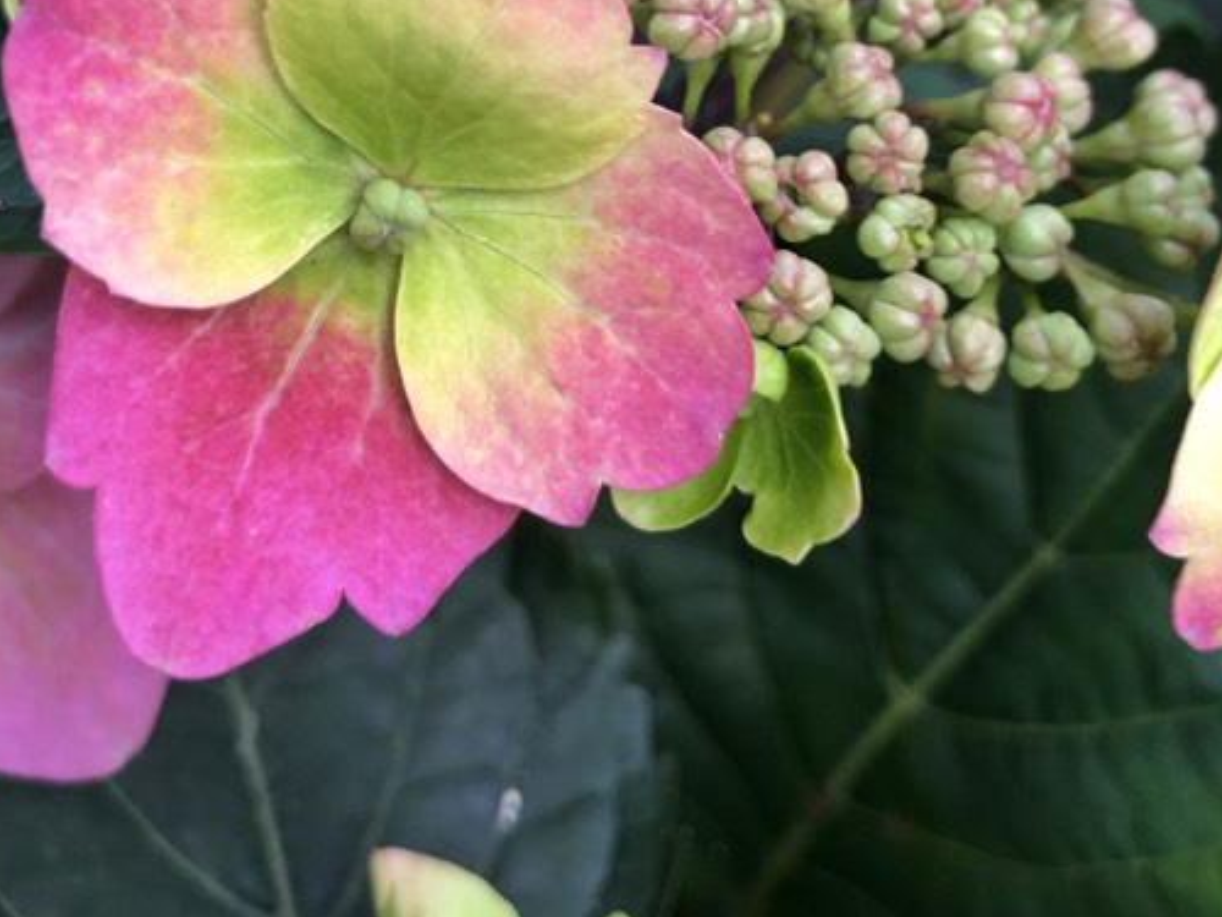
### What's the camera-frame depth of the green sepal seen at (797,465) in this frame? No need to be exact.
0.16 m

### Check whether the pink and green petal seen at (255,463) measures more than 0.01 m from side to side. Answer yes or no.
Yes

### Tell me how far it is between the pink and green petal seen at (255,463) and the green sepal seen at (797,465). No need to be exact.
0.03 m

